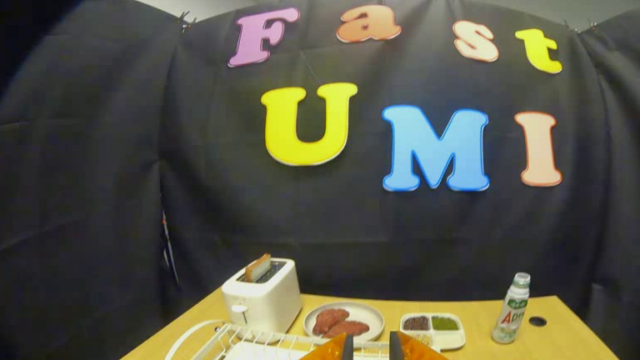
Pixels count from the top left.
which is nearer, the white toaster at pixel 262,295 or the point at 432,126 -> the white toaster at pixel 262,295
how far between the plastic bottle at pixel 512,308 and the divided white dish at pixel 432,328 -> approx. 19.8 cm
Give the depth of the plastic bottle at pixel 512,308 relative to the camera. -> approx. 38.7 cm
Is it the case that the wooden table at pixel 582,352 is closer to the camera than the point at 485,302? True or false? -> true
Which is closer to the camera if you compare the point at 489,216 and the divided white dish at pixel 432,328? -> the divided white dish at pixel 432,328
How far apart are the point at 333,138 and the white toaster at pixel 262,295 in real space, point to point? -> approx. 57.6 cm
